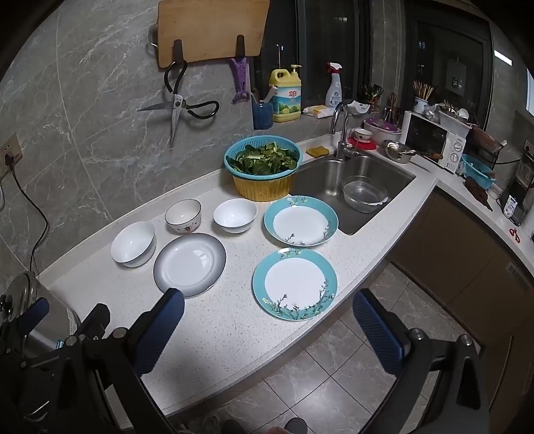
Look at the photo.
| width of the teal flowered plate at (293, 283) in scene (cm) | 18.0 |
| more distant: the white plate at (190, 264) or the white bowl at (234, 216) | white bowl |
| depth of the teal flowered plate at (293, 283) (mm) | 425 |
